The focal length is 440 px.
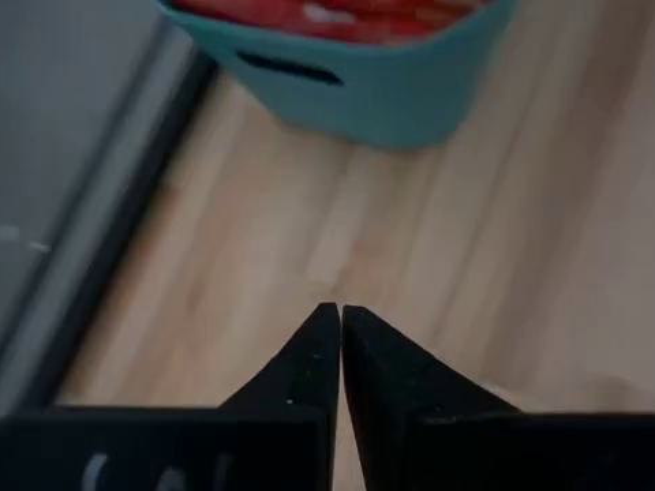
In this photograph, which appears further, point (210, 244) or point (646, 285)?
point (210, 244)

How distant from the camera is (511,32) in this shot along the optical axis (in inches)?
11.57

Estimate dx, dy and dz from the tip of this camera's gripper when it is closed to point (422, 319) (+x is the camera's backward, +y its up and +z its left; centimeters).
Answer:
(-14.8, -2.3, -5.0)

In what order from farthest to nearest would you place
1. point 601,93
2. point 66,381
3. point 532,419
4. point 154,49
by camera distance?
point 154,49, point 66,381, point 601,93, point 532,419

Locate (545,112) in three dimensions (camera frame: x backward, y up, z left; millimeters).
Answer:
(-273, 80, -131)

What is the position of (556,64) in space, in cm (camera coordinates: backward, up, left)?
(-28.0, 11.2, -14.1)

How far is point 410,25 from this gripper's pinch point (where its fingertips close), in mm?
145

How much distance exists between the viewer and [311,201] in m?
0.298

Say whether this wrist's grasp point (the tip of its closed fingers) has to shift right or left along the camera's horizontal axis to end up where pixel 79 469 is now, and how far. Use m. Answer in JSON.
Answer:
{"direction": "left", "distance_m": 0.024}

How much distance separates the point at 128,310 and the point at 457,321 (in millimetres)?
225

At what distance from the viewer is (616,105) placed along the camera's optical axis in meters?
0.264

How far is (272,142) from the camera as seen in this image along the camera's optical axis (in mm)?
319

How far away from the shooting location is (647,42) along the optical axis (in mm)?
269

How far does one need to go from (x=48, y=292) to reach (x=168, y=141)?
154 mm

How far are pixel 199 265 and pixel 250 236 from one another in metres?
0.042

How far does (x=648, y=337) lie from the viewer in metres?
0.227

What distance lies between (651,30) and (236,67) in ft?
0.805

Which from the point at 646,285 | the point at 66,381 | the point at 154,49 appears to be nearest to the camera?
the point at 646,285

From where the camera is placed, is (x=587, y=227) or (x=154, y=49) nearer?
(x=587, y=227)

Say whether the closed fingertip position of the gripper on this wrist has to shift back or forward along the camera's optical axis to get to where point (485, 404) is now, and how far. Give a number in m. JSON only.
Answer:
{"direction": "back", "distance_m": 0.048}

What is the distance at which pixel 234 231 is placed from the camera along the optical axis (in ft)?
1.008

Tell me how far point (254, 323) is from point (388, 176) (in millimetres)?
129

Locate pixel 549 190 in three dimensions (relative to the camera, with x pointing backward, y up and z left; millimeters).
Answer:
(-260, 32, -127)

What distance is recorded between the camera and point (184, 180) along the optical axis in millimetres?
331

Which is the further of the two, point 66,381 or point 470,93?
point 66,381

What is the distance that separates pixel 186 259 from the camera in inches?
12.25

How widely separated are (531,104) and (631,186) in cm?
7.4
